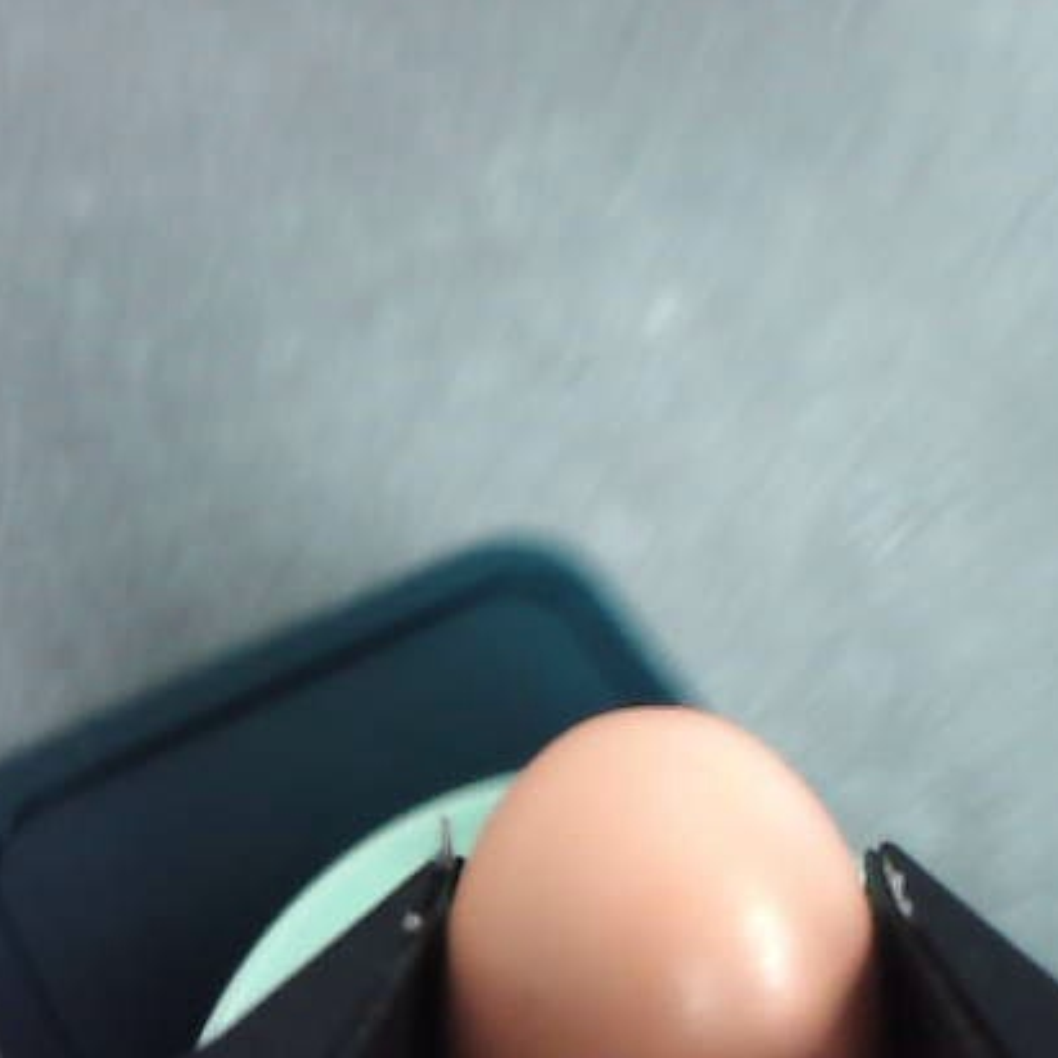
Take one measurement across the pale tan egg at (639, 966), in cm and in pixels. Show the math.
True span: about 3.8 cm
Edge pixels: (449, 966), (871, 966)
Apparent span = 871 - 449 = 422 px
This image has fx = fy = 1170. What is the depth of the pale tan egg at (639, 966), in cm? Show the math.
Distance from the camera = focal length * true span / apparent span = 1170 * 3.8 / 422 = 10.5 cm
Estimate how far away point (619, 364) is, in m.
0.358
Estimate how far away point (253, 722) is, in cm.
27.3
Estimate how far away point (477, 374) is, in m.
0.345
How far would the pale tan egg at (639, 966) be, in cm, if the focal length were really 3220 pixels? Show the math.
Distance from the camera = focal length * true span / apparent span = 3220 * 3.8 / 422 = 29.0 cm
